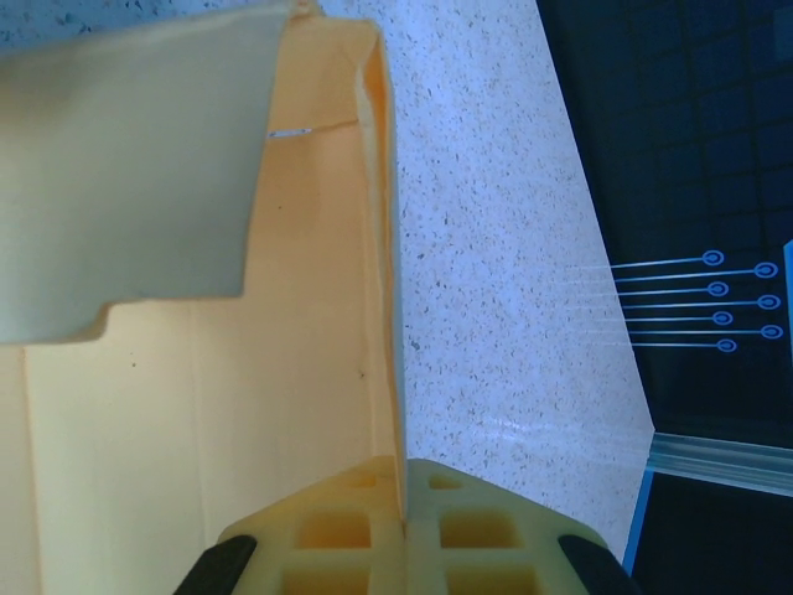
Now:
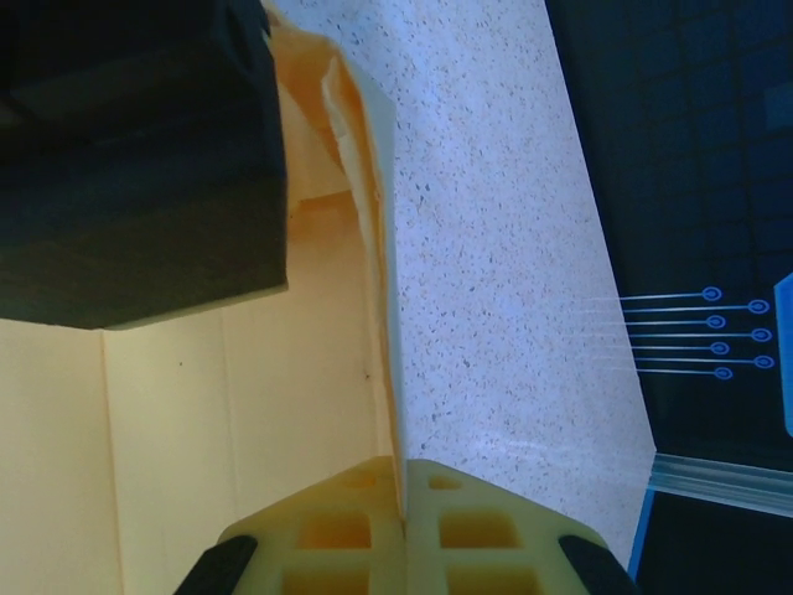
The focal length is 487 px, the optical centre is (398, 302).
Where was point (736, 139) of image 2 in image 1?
[740, 75]
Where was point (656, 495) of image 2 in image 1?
[654, 476]
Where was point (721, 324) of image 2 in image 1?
[724, 291]
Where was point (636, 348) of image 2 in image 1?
[630, 321]
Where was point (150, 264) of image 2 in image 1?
moved
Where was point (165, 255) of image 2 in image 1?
moved
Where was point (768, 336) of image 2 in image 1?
[777, 303]
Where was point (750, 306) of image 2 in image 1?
[756, 270]
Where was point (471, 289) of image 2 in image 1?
[419, 256]
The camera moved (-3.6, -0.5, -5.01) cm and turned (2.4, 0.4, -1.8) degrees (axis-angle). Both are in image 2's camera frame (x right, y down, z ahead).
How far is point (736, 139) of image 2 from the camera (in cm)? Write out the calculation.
Match in image 1: (740, 75)
Lens distortion: small
With the camera's turn undone = (740, 75) rotated by (-2.4, -0.4, 1.8) degrees = (735, 111)
Disparity in y = 111 − 139 = -28 px
Pixels from centre = 111 − 302 = -191 px
Depth = (focal length × move down − pixels from centre × move ahead) / disparity = (487 × (-0.5) − (-191) × (-5.01)) / (-28) = (-243.5 − 956.91) / (-28) = -1200.41 / (-28) = 42.9 cm
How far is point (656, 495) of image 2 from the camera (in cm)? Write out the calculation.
Match in image 1: (654, 476)
Lens distortion: small
With the camera's turn undone = (654, 476) rotated by (-2.4, -0.4, 1.8) degrees = (648, 507)
Disparity in y = 507 − 495 = 12 px
Pixels from centre = 507 − 302 = 205 px
Depth = (focal length × move down − pixels from centre × move ahead) / disparity = (487 × (-0.5) − 205 × (-5.01)) / 12 = (-243.5 − (-1027.05)) / 12 = 783.55 / 12 = 65.3 cm
